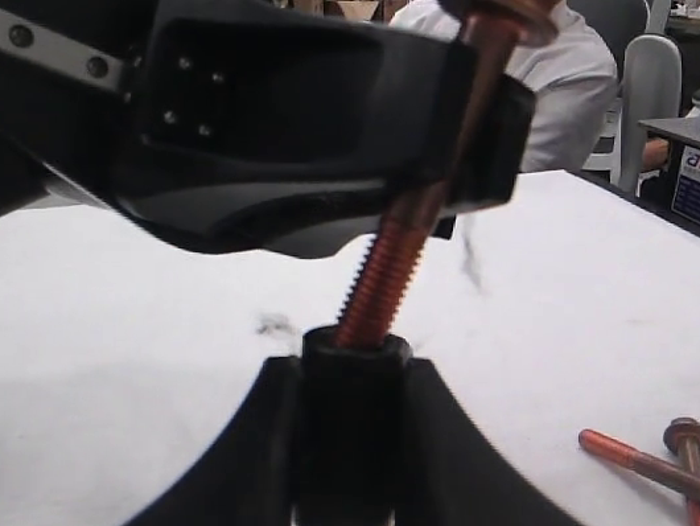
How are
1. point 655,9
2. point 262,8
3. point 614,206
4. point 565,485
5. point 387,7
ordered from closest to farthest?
point 262,8 → point 565,485 → point 614,206 → point 655,9 → point 387,7

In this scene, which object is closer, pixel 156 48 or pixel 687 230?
pixel 156 48

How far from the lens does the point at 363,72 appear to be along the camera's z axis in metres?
0.104

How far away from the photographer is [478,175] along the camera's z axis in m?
0.103

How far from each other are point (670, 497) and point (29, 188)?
27.4 cm

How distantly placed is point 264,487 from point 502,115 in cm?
6.4

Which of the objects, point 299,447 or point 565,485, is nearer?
point 299,447

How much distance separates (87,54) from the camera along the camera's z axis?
12.7 centimetres

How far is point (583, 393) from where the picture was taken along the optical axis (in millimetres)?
344

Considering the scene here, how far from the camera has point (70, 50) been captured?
0.412 feet

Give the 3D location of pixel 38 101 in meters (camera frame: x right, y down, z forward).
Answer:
(-0.062, -0.032, 0.127)

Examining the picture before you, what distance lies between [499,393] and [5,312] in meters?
0.314

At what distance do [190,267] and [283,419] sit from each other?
406 mm

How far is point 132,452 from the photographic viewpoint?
11.88 inches

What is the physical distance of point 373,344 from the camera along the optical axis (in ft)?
0.356

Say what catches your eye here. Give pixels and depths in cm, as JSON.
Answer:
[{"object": "bolt", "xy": [398, 263], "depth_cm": 10.6}, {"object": "sleeve", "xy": [345, 467], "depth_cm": 10.7}]

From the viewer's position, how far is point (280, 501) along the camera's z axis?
0.240 feet

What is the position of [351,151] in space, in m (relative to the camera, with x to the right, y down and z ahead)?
(0.000, -0.018, 0.102)
